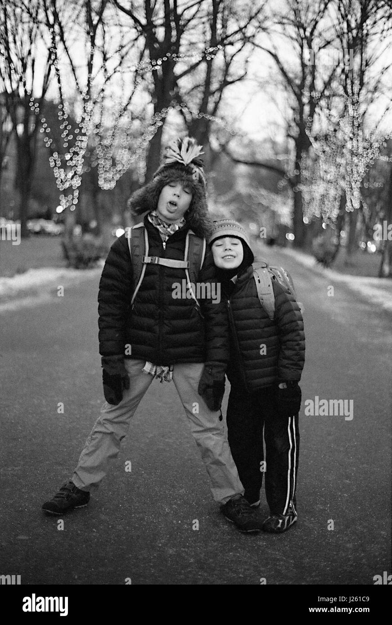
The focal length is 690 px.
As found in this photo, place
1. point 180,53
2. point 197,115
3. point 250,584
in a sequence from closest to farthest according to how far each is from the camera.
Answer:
point 250,584
point 180,53
point 197,115

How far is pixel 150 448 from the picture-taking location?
486 centimetres

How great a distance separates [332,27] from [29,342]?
14.7 metres

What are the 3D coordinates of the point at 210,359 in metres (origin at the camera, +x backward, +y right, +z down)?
(-3.59, 0.08, 0.24)

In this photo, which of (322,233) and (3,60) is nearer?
(3,60)

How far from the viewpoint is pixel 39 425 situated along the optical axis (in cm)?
527

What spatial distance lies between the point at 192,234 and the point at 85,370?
12.9 feet

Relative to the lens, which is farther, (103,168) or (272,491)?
(103,168)

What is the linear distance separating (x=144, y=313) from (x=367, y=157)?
18.5 metres

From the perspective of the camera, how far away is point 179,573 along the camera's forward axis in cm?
305

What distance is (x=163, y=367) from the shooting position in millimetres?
3686

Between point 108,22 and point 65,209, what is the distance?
5.73 metres

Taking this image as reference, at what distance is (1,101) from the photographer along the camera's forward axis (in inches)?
1126

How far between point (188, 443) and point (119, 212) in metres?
56.3

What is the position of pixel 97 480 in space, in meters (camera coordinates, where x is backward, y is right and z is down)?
(-3.71, -0.53, 0.90)

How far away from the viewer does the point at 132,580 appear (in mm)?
2977

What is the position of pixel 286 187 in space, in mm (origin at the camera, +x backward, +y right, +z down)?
(-60625, 7931, -10935)

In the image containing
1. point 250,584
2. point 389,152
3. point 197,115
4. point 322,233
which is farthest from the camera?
point 322,233

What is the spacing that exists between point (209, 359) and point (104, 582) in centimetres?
120

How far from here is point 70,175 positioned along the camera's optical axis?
20859 millimetres

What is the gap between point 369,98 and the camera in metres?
20.2

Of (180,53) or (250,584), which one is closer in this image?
(250,584)

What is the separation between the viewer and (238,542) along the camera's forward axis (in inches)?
133
